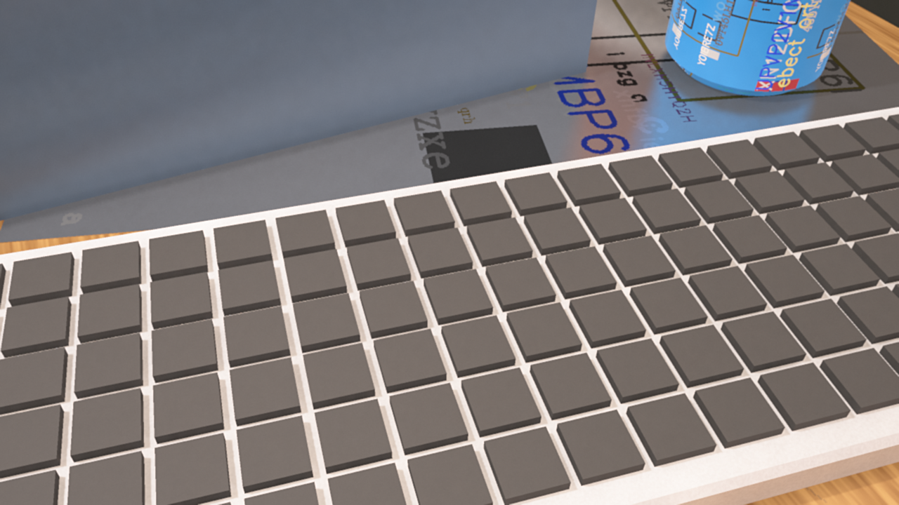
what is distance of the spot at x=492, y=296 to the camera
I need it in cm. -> The camera is 23.3 centimeters from the spot at x=492, y=296.
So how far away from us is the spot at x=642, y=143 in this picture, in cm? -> I'd estimate 31.3 centimeters.
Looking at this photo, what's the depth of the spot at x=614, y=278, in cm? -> About 23.4 centimeters from the camera.
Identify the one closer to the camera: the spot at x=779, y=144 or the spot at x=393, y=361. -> It looks like the spot at x=393, y=361 is nearer.
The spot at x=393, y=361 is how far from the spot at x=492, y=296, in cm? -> Best guess: 3.8 centimeters.
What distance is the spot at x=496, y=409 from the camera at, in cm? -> Roughly 20.0 centimeters from the viewpoint.
